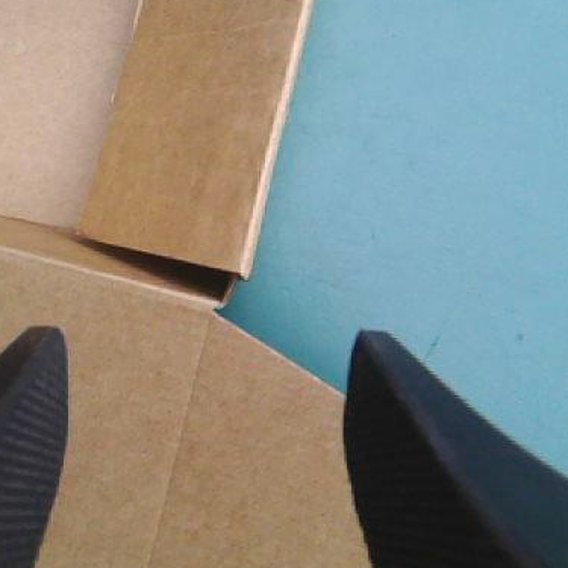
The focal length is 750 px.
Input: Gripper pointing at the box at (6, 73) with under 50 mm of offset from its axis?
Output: No.
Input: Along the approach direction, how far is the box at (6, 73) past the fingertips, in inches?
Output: About 9.4 in.
